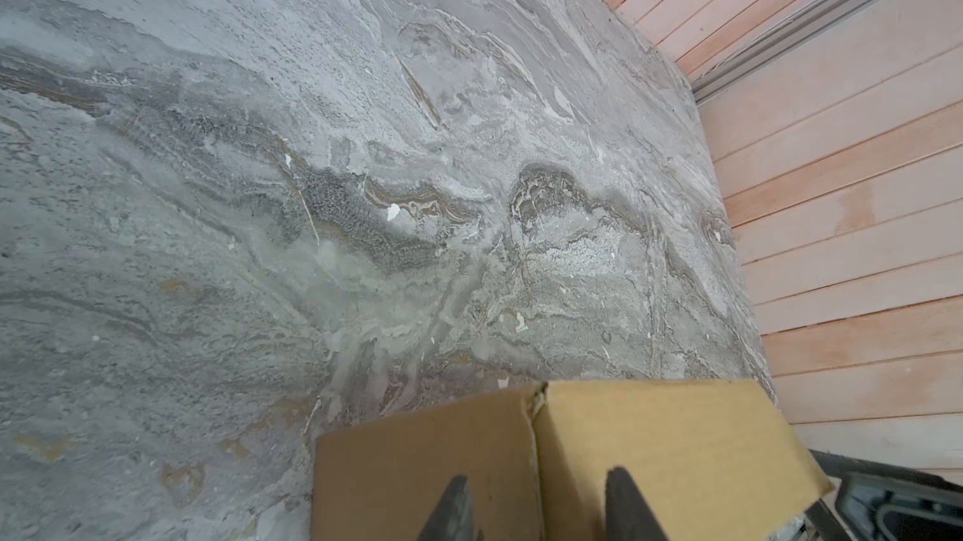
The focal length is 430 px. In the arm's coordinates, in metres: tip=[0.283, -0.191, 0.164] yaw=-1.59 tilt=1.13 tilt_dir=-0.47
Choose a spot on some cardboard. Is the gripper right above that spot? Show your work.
Cardboard: pixel (726, 473)
Going straight down, the gripper lands at: (298, 497)
Offset right in the image ≈ 0.090 m
Offset up in the image ≈ 0.007 m
Image right, in the arm's axes = (cos(yaw), sin(yaw)) = (cos(-1.59), sin(-1.59)) = (-0.019, -1.000)
Image up, in the arm's axes = (-sin(yaw), cos(yaw)) = (1.000, -0.019)
Move = offset right × image right + offset up × image up = 0.090 × (-0.019, -1.000) + 0.007 × (1.000, -0.019) = (0.005, -0.090) m
New position = tip + move = (0.283, -0.191) + (0.005, -0.090) = (0.288, -0.281) m
Length of the move = √(0.005² + (-0.090)²) = 0.090 m
Lined up (within 0.02 m)? 0.090 ≥ 0.02, so no
